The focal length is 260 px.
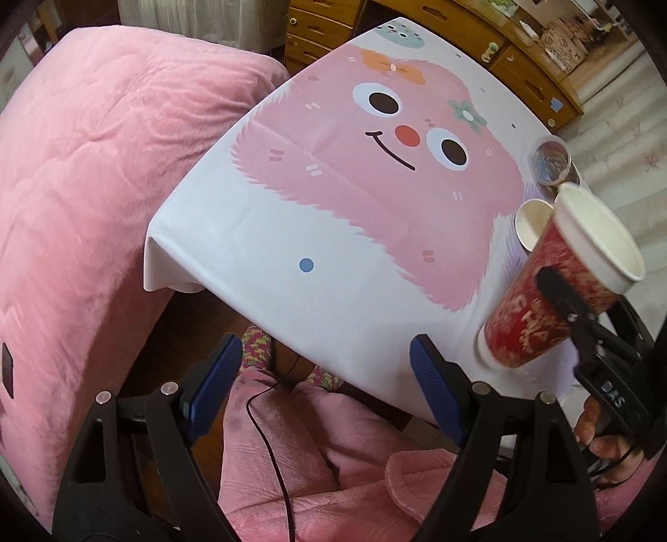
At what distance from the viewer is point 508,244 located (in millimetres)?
293

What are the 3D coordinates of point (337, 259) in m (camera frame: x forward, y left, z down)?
(0.245, -0.009, -0.005)

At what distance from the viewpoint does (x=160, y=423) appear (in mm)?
53

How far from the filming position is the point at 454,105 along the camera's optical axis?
0.328 metres

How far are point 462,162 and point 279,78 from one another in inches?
17.71

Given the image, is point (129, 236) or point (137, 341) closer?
point (129, 236)

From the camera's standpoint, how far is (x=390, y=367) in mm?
238

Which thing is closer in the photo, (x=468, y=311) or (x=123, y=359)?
(x=468, y=311)

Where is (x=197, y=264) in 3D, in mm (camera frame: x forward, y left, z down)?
(222, 125, -1)

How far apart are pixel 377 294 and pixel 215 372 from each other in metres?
0.187

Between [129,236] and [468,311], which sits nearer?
[468,311]

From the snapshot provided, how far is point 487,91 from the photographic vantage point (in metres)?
0.371

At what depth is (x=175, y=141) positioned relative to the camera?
0.382m

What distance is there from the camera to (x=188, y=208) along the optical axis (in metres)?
0.228

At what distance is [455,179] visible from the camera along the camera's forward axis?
29.1 cm

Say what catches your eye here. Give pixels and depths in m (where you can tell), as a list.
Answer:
- table (333, 233): 0.249 m
- pink bed (84, 187)

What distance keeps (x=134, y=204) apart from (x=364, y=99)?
1.390ft

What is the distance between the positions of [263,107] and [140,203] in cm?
29.5
